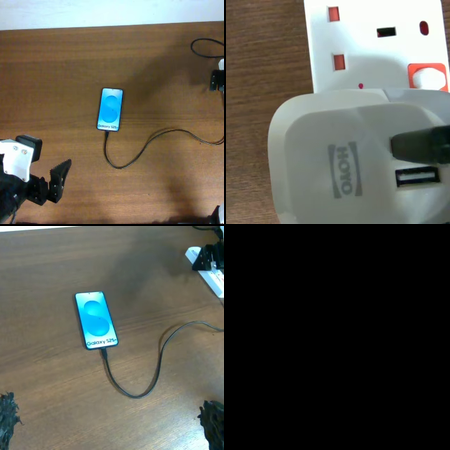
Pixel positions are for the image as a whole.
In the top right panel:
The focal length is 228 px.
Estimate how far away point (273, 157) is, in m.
0.076
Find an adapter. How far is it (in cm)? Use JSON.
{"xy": [341, 141], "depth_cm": 7.2}
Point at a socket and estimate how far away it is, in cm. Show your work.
Position in the image: (373, 49)
Opposite edges: (309, 46), (446, 45)
Span in pixels = sqrt((446 - 309)^2 + (46 - 45)^2) = 137 px
Real span: about 6.9 cm
Depth = focal length * real span / span in pixels = 228 * 6.9 / 137 = 11.5 cm
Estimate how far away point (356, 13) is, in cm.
11.0
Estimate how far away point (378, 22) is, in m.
0.110
